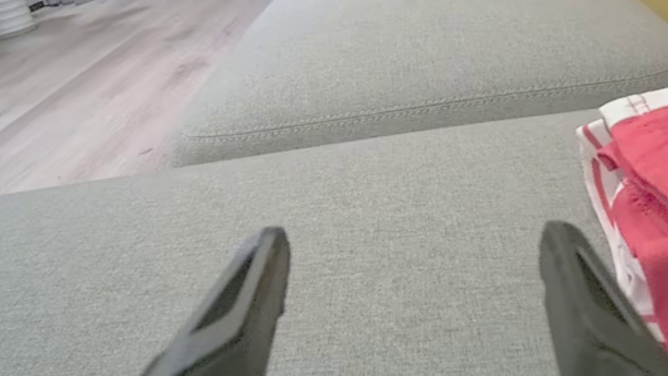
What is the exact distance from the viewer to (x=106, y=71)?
229.9cm

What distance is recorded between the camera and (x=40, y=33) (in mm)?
3173

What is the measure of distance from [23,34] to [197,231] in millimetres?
3347

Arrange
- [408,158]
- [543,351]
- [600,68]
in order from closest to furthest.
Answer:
1. [543,351]
2. [408,158]
3. [600,68]

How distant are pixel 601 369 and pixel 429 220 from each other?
9.03 inches

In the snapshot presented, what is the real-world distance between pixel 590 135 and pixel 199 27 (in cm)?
252.2

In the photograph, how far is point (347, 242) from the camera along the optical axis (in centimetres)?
30.4

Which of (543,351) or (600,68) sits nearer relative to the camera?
(543,351)

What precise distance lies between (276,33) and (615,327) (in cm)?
75.9

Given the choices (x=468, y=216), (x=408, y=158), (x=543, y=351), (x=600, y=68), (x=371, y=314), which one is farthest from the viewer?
(x=600, y=68)

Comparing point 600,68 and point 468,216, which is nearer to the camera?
point 468,216

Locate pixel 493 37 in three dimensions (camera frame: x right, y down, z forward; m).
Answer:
(0.163, -0.154, 0.624)

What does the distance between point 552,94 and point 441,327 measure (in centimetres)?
37.9

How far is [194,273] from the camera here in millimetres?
307

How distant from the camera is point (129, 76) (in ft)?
7.154

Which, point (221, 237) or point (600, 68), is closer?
point (221, 237)

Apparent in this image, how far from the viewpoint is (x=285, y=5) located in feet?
3.098

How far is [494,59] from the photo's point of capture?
0.592 metres

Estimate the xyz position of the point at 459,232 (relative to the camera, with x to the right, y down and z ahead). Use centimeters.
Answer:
(6.0, 2.1, 29.3)

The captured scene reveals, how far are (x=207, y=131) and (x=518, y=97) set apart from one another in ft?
0.993

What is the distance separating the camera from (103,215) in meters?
0.398

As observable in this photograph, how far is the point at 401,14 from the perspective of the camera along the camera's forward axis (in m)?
0.727

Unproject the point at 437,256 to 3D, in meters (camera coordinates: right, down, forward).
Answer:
(0.047, 0.031, 0.278)
